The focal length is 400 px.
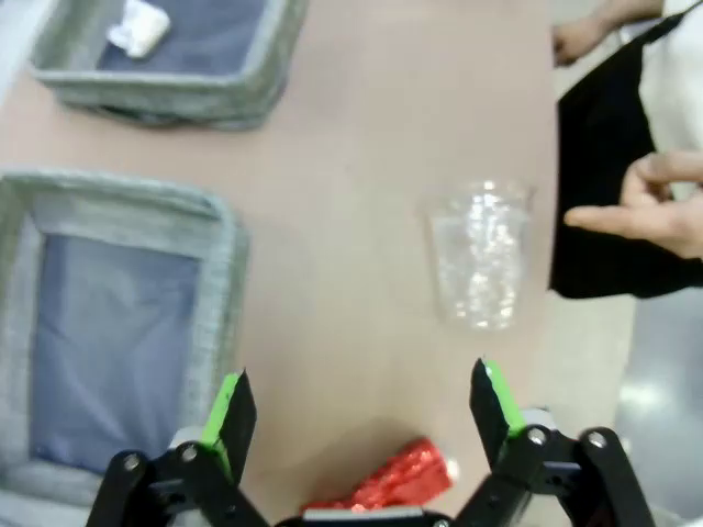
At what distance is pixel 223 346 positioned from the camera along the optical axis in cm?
28.3

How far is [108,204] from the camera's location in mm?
290

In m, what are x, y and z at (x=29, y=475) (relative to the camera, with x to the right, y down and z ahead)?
(-0.281, 0.179, 0.236)

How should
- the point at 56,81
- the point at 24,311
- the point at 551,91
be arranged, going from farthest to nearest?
the point at 551,91 → the point at 24,311 → the point at 56,81

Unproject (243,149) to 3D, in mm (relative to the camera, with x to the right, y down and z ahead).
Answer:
(-89, -104, 325)

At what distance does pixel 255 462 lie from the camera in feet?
0.977

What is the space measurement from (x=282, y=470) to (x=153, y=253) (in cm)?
20.5

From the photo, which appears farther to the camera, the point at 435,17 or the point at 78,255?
the point at 435,17

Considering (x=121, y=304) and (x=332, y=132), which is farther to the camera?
(x=332, y=132)

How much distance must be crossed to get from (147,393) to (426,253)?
259 mm

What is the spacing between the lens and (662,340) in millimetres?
1270

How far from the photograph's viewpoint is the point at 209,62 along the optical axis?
0.321m

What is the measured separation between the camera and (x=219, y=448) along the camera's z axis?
100 millimetres

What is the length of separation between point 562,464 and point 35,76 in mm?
403

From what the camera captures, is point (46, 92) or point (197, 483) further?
point (46, 92)

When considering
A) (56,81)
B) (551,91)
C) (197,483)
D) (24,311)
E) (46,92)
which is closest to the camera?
(197,483)

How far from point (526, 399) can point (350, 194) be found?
246 millimetres

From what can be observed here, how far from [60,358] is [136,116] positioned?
219 millimetres

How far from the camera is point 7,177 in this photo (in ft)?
0.719

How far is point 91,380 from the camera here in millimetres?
279

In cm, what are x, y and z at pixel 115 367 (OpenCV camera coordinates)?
(-18.9, 7.7, 28.4)

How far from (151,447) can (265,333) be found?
13.7cm

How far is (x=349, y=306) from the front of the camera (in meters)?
0.324
